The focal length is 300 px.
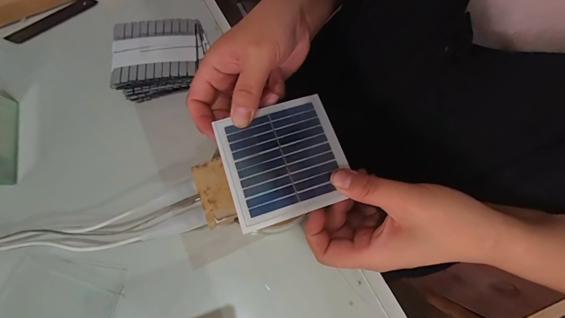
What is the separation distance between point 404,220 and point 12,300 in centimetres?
31.8

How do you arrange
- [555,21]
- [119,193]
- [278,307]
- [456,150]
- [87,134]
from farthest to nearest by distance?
1. [87,134]
2. [119,193]
3. [278,307]
4. [456,150]
5. [555,21]

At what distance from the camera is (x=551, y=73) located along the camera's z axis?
168 mm

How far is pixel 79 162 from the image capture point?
297 millimetres

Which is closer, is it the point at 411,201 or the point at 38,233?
the point at 411,201

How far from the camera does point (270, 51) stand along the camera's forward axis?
9.22 inches

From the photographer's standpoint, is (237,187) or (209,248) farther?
(209,248)

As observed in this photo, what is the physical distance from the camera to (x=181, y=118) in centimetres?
31.7

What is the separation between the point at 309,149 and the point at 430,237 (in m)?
0.108

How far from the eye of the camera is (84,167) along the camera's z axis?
0.975ft

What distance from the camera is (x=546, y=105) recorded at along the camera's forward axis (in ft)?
0.579

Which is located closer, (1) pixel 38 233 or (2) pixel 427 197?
(2) pixel 427 197

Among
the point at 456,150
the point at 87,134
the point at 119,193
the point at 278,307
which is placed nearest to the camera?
the point at 456,150

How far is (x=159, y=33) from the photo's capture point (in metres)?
0.319

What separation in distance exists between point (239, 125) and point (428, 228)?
15.8 centimetres

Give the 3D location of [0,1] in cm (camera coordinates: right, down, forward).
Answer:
(-30.6, -17.0, 32.9)

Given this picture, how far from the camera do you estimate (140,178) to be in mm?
291

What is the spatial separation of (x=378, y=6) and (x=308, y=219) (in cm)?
23.7

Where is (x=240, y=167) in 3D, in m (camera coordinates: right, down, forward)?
(-0.033, 0.007, 0.242)

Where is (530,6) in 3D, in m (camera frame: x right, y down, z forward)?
(0.140, -0.086, 0.171)

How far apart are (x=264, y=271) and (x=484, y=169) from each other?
0.620 ft

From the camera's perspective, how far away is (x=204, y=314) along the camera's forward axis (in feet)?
0.819

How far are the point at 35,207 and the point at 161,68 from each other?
0.562ft
